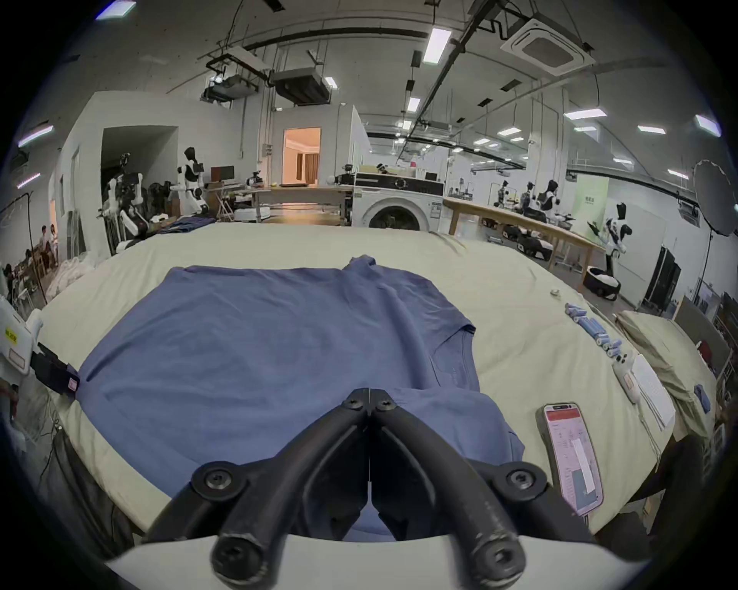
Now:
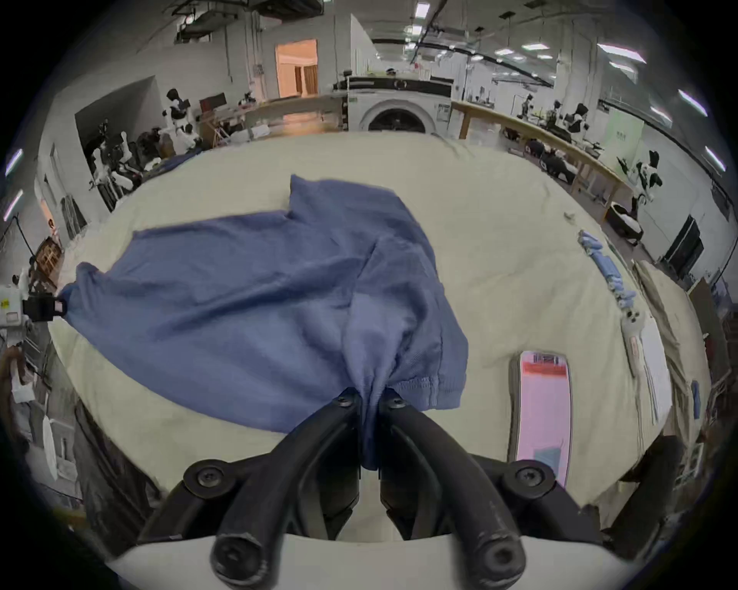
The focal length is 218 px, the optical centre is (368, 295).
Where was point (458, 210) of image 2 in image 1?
[469, 302]
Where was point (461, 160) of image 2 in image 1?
[459, 256]
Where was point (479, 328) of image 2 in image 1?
[507, 394]
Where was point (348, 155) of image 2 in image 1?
[364, 251]
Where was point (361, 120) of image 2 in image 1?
[363, 215]
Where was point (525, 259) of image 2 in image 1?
[528, 336]
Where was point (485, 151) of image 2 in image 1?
[476, 244]
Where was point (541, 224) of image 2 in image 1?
[534, 305]
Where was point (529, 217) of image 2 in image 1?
[524, 300]
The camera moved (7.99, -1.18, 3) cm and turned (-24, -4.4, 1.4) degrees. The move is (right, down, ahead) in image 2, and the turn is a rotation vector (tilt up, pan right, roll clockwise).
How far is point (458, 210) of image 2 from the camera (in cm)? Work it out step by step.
Same point in image 1: (469, 302)
Lens distortion: too large to triangulate
Estimated depth ≈ 33.9 cm
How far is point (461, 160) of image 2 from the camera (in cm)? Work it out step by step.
Same point in image 1: (459, 256)
Lens distortion: too large to triangulate
Estimated depth ≈ 52.1 cm
